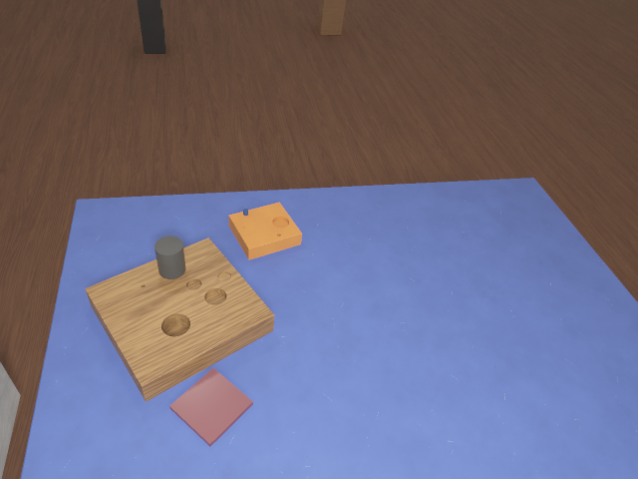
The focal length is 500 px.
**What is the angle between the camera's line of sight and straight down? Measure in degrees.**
47

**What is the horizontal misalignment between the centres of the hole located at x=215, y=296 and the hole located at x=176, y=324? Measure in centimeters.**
7

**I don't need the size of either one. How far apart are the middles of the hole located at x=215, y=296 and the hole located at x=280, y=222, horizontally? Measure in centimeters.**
22

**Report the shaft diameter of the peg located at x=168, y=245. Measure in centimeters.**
4

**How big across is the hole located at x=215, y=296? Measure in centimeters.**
3

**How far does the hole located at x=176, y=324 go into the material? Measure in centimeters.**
3

